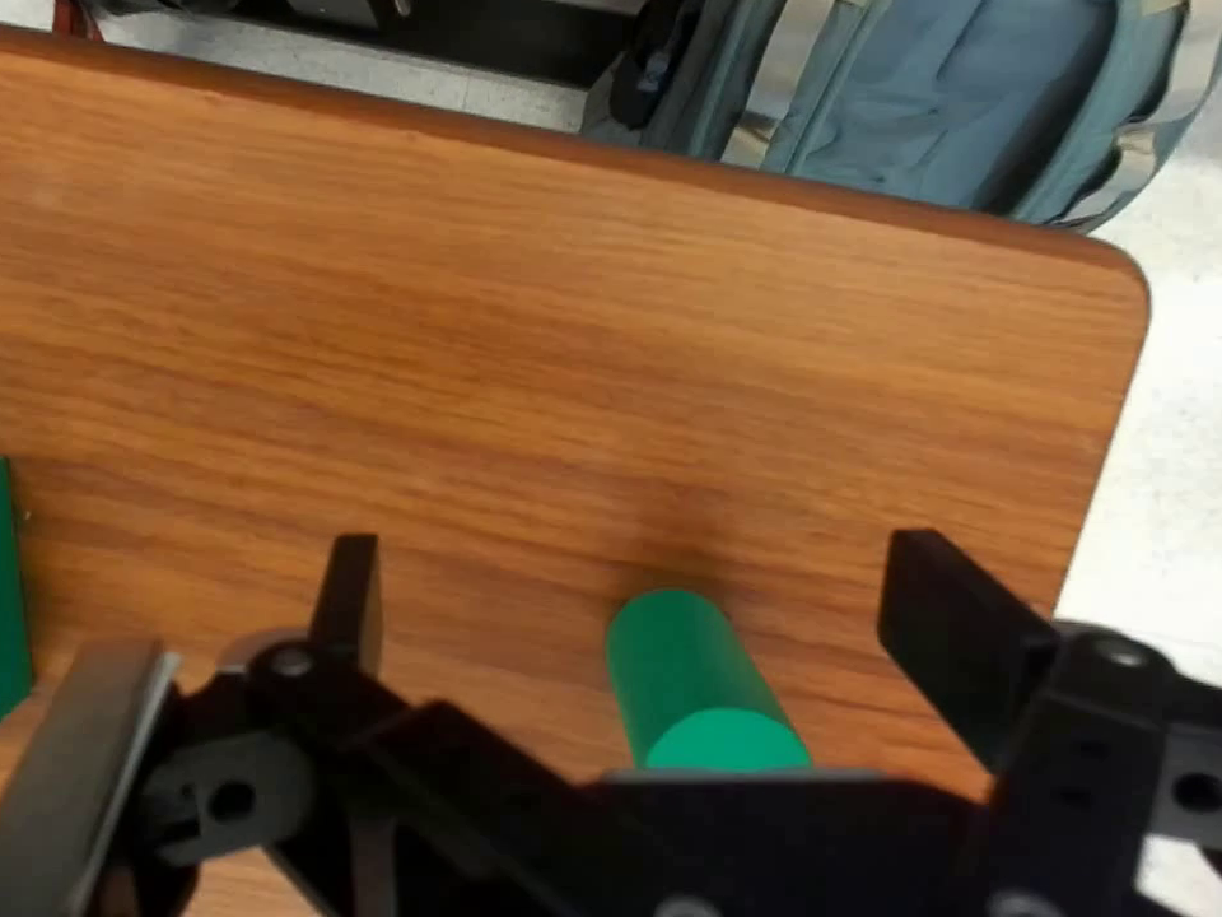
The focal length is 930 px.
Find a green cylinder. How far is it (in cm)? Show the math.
Pixel: (703, 717)
Opposite edges: (620, 710), (757, 671)
Apparent size = √((757 − 620)² + (710 − 671)²) = 142 px
True size ≈ 2.9 cm
Distance = focal length × true size / apparent size = 930 × 2.9 / 142 = 19.0 cm
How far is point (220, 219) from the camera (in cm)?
20.6
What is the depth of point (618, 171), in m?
0.202
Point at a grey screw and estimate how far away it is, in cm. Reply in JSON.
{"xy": [290, 664], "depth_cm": 11.2}
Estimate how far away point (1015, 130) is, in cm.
63.7
